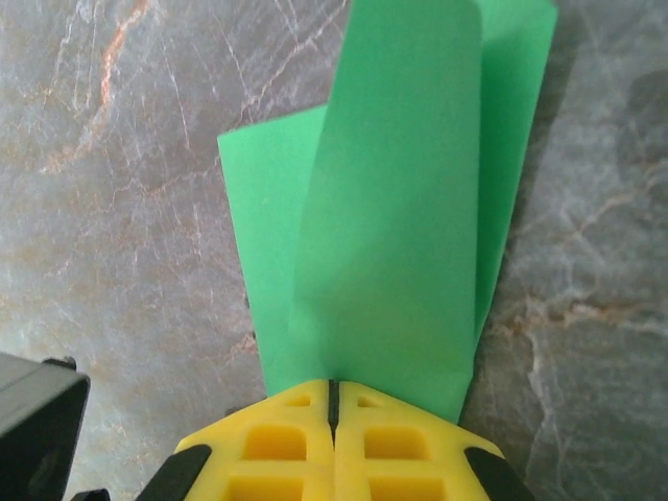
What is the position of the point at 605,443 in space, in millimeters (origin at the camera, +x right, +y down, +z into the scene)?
(40, 29, 61)

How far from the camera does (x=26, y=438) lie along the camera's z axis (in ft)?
0.278

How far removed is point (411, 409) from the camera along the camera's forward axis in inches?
2.96

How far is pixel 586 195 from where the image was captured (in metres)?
0.057

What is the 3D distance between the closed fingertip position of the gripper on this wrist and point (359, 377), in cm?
1.3

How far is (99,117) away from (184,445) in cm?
13.7

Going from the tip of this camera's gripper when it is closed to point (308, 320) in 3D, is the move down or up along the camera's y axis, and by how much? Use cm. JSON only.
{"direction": "up", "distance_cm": 1.9}

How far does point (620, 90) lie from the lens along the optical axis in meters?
0.052

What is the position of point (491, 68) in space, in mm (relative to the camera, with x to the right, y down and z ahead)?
(22, -26, 59)

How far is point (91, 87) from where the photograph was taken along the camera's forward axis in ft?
0.503

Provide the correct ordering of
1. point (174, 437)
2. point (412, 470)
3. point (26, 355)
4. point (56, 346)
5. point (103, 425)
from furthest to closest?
point (26, 355) → point (56, 346) → point (103, 425) → point (174, 437) → point (412, 470)

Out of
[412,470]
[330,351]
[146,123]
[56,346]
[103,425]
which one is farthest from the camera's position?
[56,346]

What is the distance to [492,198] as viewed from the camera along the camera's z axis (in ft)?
0.205

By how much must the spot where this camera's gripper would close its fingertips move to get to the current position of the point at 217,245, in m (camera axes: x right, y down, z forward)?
(-0.035, -0.036, 0.024)

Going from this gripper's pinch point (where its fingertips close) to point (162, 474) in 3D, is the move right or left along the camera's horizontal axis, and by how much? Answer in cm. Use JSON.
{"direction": "left", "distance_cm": 2.5}

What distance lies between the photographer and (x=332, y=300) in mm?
83

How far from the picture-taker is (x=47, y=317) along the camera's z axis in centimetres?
25.5

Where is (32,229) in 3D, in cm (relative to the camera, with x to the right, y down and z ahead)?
(-18.2, -1.1, 24.1)

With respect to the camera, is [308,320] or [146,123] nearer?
[308,320]

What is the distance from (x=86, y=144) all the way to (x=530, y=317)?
0.177m

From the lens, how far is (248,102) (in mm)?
98

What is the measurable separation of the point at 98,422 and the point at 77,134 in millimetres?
156

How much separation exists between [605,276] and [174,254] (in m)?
0.120

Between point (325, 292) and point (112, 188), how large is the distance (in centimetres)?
11.6

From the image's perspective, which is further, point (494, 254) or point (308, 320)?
point (308, 320)

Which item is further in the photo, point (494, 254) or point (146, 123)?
point (146, 123)

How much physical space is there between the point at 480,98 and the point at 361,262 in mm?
34
